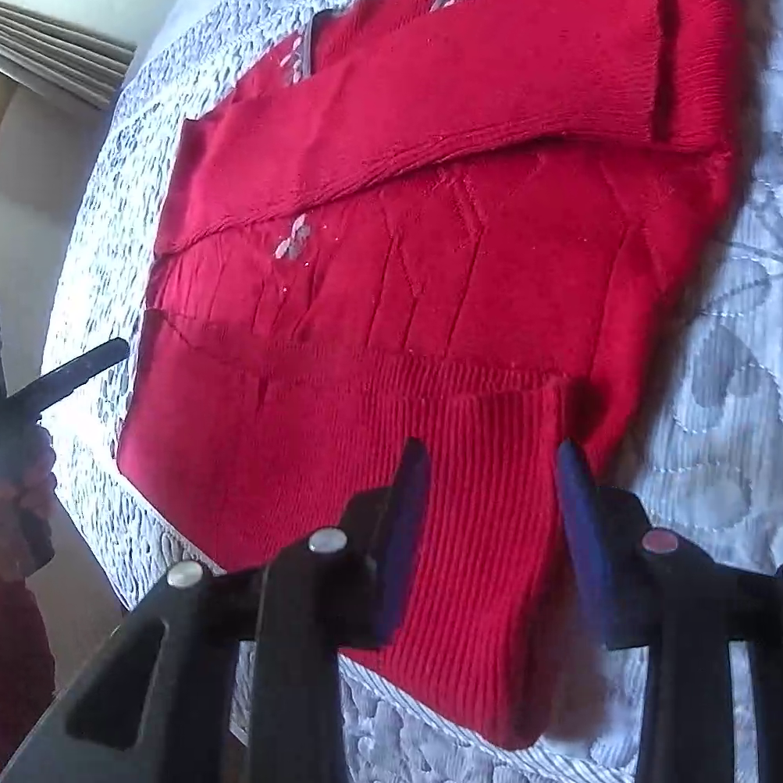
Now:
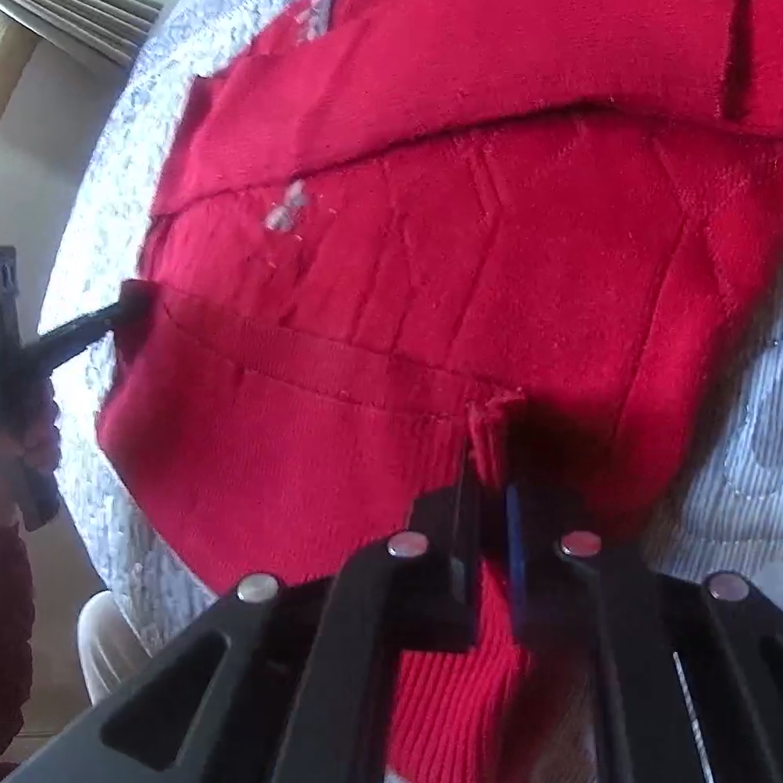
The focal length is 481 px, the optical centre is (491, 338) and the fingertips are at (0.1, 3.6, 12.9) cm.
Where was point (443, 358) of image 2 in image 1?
[444, 351]
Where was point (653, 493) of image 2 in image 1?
[619, 436]
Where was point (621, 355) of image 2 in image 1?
[585, 333]
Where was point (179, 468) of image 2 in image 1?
[207, 477]
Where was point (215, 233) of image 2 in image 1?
[226, 265]
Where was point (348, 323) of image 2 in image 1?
[361, 331]
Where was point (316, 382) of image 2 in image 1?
[336, 383]
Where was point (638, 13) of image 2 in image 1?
[583, 56]
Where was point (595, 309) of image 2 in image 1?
[561, 300]
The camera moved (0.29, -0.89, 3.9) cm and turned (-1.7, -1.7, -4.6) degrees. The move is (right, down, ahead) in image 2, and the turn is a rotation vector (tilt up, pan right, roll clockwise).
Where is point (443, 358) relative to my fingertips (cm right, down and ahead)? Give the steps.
Match in image 1: (444, 351)
Lens distortion: small
With the camera's turn undone = (444, 351) rotated by (1.7, 1.7, 4.6) degrees = (458, 333)
Shift in y = 333 - 358 = -25 px
Pixels from centre = 333 - 338 = -5 px
Depth = (focal length * move down - pixels from centre * move ahead) / shift = (481 * (-0.89) - (-5) * 3.9) / (-25) = (-428.09 - (-19.5)) / (-25) = -408.59 / (-25) = 16.3 cm
Right of the camera = (x - centre x) * depth / focal length = (443 - 491) * 16.3 / 481 = -1.6 cm
Down from the camera = (y - centre y) * depth / focal length = (358 - 338) * 16.3 / 481 = 0.7 cm
Offset = (right, down, depth) - fingertips = (-1.6, 0.7, 16.3) - (0.1, 3.6, 12.9) = (-1.7, -2.9, 3.4) cm
Between the fingers? no
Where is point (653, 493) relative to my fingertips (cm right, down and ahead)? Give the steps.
Match in image 1: (619, 436)
Lens distortion: too large to triangulate
Depth: about 11.2 cm
Right of the camera: about 4.1 cm
Down from the camera: about 3.9 cm
Offset = (right, down, depth) - fingertips = (4.1, 3.9, 11.2) - (0.1, 3.6, 12.9) = (4.0, 0.3, -1.7) cm
Between the fingers? maybe
